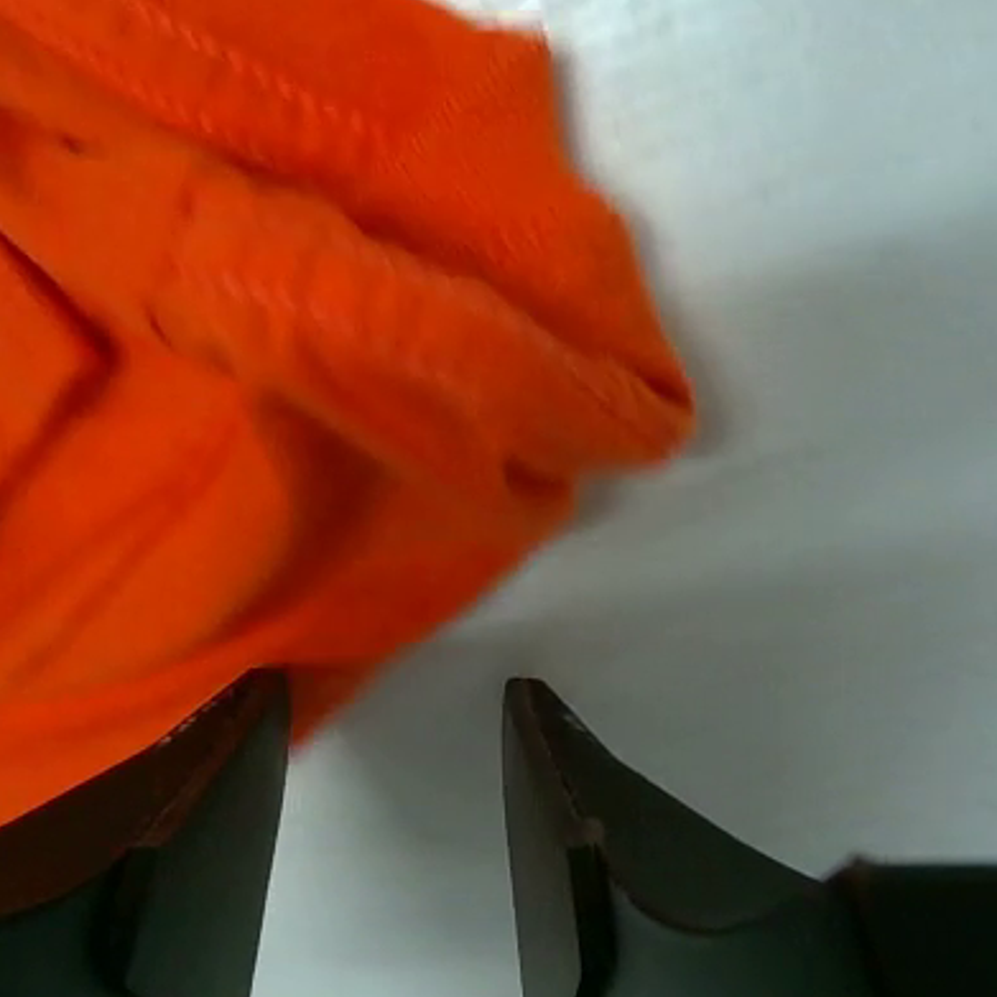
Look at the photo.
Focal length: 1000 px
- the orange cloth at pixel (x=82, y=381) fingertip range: 6 centimeters.
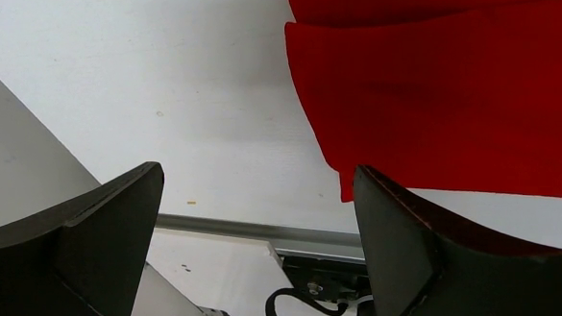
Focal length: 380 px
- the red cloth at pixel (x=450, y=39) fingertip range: 9 centimeters.
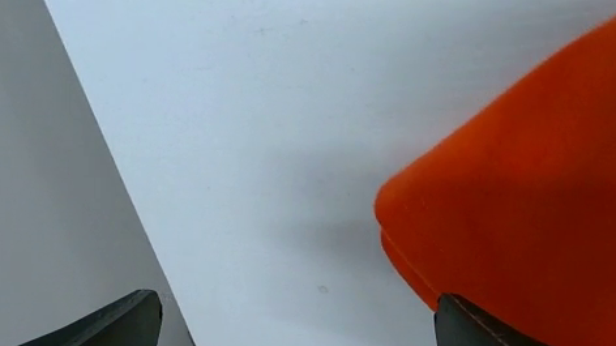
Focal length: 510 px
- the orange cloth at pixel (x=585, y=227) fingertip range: 9 centimeters.
